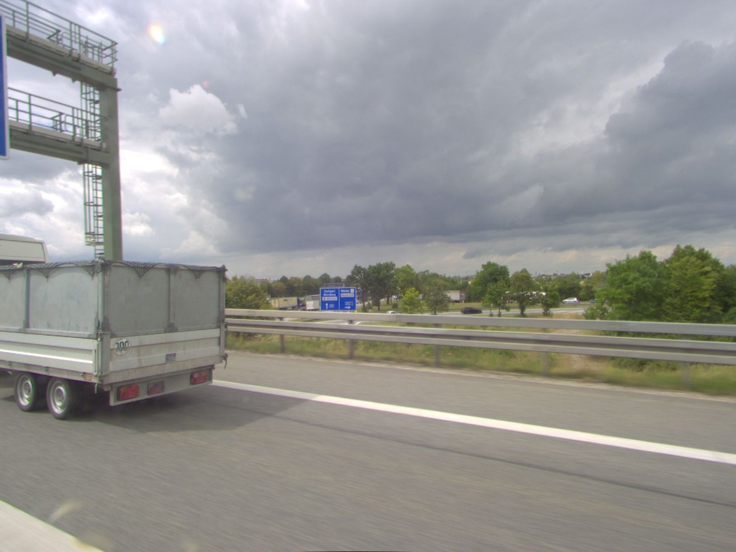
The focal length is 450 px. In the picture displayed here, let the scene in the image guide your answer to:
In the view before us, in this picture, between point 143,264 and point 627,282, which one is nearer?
point 143,264

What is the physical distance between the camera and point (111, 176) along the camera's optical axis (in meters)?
16.9

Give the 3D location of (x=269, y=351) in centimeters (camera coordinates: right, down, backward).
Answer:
(-245, 179, -1103)

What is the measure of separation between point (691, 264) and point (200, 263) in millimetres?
52629

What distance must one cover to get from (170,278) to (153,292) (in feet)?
0.78

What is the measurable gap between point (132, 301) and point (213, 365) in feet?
4.21

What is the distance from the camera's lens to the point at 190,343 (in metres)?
4.97

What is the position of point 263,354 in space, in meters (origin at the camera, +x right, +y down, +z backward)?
(-2.57, 1.84, -10.91)

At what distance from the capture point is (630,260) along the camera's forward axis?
50089mm

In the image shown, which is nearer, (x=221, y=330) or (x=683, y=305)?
(x=221, y=330)

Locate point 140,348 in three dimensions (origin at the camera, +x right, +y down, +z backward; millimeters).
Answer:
(-2268, 691, -4389)

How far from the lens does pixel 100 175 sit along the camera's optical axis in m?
17.5

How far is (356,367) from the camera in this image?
8632mm

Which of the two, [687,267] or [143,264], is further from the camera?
[687,267]

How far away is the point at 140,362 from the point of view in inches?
173

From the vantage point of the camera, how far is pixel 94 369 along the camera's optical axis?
15.2 feet

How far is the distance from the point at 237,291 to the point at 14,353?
282 centimetres

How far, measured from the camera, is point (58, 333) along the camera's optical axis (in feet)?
16.3

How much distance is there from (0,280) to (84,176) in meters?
14.3

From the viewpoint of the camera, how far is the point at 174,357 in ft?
15.7

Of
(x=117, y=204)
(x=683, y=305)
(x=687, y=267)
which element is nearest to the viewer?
(x=117, y=204)

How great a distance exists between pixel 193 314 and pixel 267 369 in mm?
3600

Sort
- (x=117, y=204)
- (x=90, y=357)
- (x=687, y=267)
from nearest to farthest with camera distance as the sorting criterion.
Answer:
1. (x=90, y=357)
2. (x=117, y=204)
3. (x=687, y=267)
